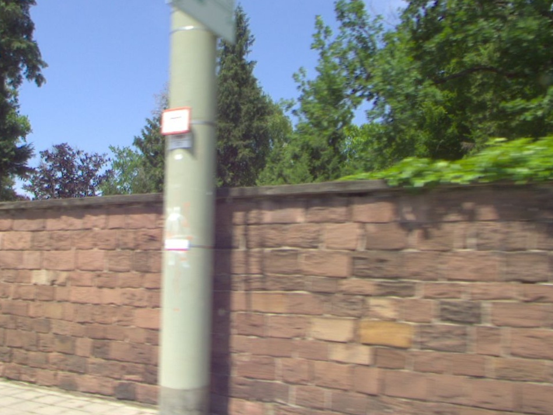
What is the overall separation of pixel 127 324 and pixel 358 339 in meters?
2.21

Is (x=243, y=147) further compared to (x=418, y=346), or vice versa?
(x=243, y=147)

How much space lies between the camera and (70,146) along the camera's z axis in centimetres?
5818

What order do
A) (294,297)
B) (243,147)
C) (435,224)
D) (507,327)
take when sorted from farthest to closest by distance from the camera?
(243,147) → (294,297) → (435,224) → (507,327)

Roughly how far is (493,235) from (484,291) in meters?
0.37

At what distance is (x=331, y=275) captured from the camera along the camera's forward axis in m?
4.57

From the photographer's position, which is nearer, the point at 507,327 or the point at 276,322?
the point at 507,327

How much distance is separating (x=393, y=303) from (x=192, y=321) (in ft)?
4.99

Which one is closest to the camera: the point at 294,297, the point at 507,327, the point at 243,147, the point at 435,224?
the point at 507,327

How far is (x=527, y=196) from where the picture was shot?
4160 millimetres

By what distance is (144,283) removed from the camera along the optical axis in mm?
5277

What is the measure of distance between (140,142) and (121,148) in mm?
45530

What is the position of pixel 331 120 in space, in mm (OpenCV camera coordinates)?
(1052, -1637, 11858)

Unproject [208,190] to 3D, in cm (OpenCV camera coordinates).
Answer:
(-56, -13, 465)

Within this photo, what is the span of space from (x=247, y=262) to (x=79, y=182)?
2193 inches

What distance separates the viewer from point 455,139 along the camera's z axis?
3129cm

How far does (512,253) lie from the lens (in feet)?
13.6

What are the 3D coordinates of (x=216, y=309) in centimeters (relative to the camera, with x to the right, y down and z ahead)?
(-52, 85, 493)

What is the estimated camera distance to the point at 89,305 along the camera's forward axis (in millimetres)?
5517

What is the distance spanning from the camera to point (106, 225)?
5533 millimetres

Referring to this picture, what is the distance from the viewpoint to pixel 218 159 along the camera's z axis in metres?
4.77

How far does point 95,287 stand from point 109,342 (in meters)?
0.56
